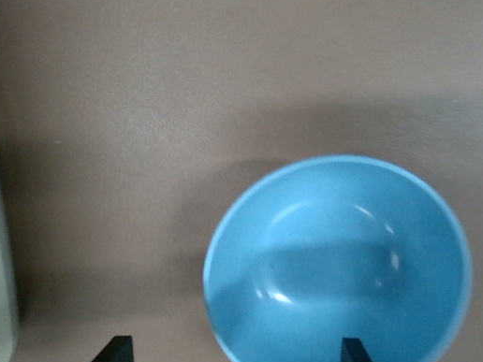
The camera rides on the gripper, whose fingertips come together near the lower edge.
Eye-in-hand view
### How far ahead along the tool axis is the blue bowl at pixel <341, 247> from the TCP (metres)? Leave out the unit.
0.056

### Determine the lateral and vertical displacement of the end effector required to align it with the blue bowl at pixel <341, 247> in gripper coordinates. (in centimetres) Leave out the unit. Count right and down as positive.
[5.9, -4.3]

